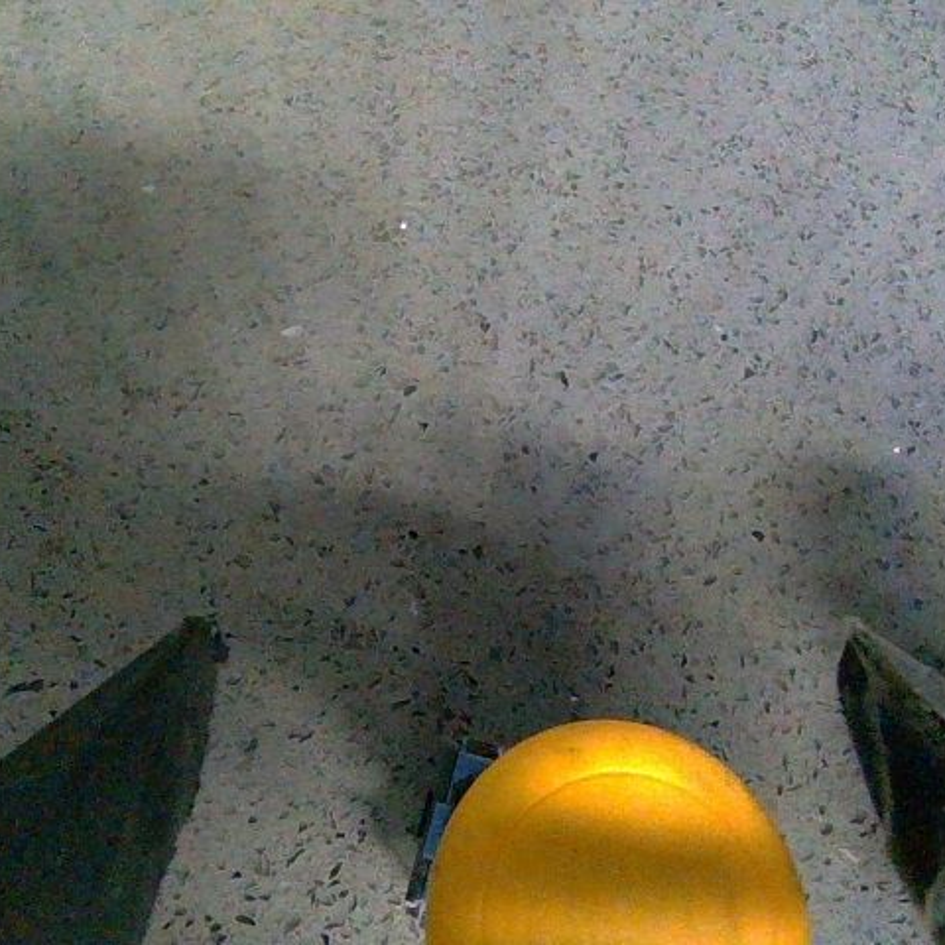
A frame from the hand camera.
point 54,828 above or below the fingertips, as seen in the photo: Below.
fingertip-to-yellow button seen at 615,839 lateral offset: Right by 7 millimeters.
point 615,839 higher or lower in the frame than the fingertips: Lower.
